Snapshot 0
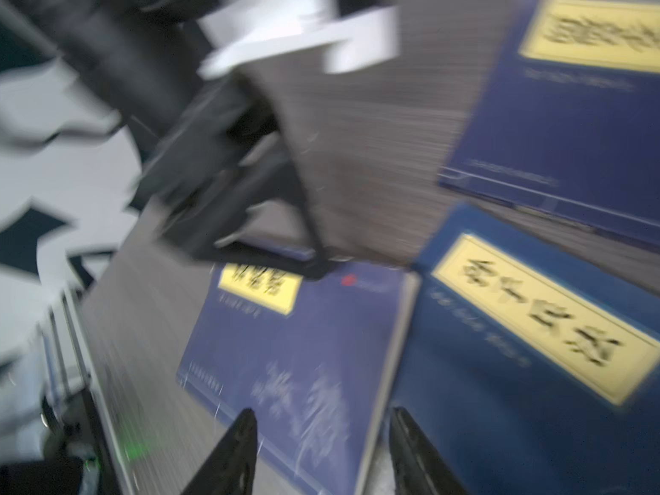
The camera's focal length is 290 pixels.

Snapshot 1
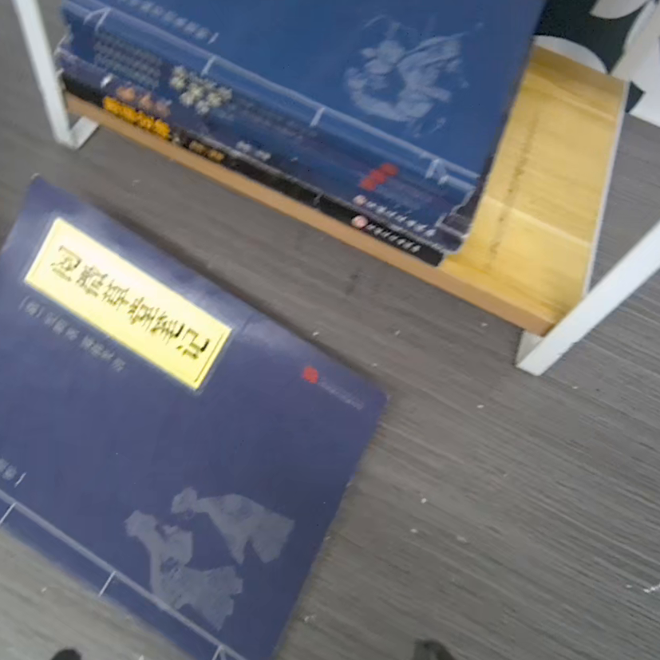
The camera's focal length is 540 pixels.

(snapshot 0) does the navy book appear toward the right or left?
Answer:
Right.
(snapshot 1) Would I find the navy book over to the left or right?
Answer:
Left.
